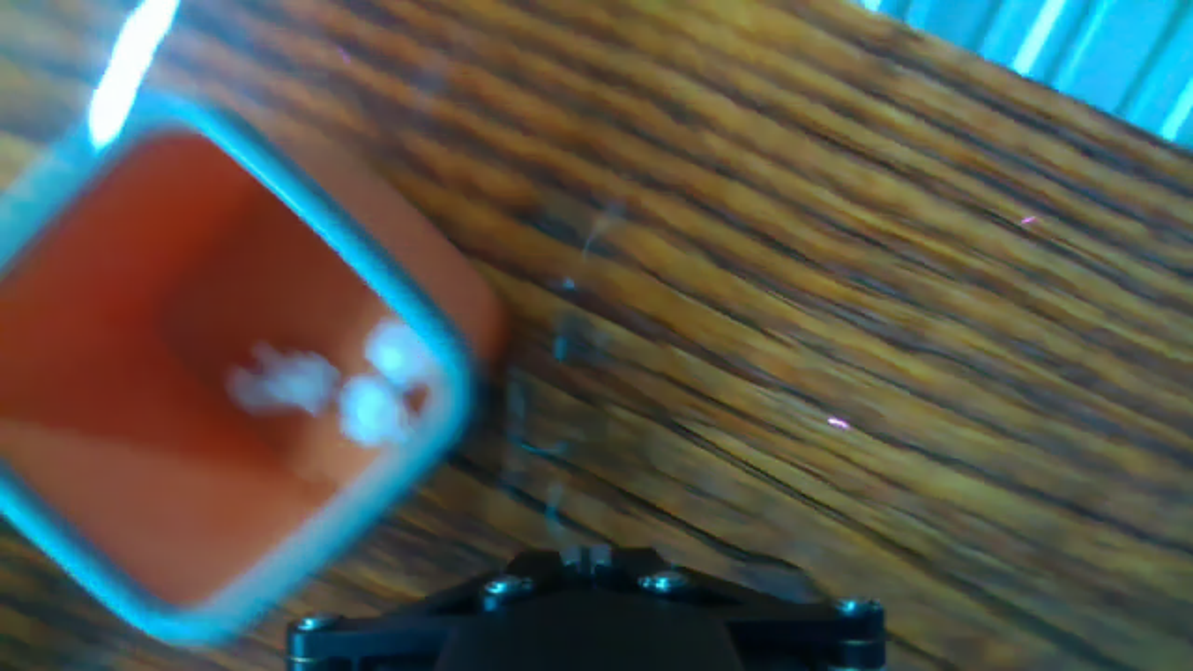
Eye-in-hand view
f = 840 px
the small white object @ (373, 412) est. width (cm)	3.1
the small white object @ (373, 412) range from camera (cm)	37.6
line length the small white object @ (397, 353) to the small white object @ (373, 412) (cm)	2.9
